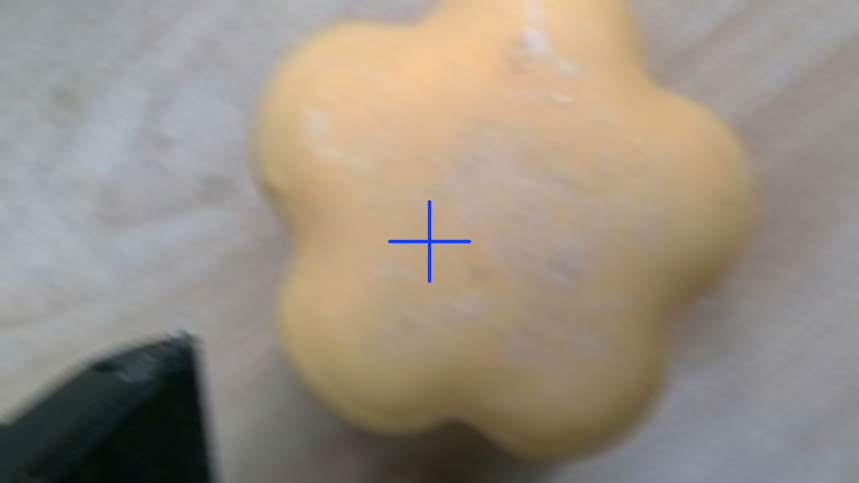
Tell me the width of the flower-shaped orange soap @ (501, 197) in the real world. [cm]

Just about 6 cm.

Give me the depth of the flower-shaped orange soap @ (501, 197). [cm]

Approximately 9 cm.

